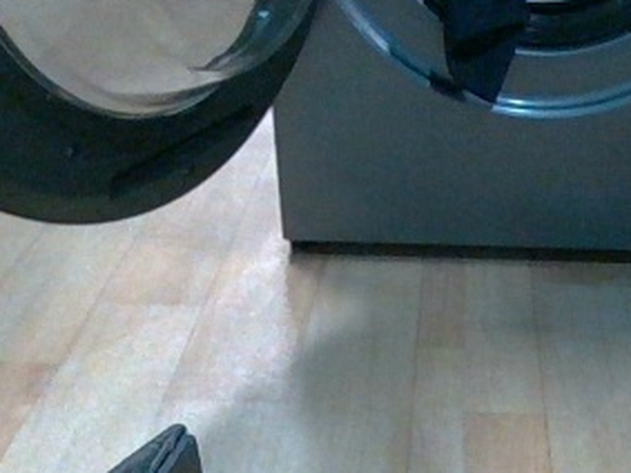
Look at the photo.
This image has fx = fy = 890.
(1) Distance of the spot at [110, 391] from the lens (inches)? Return JSON.
Solution: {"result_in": 38}
(2) Distance of the spot at [253, 320] from camera < 56in? Return JSON.
Solution: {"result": true}
(3) Camera distance of the spot at [493, 358] (inches)? Return JSON.
Solution: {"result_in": 38}
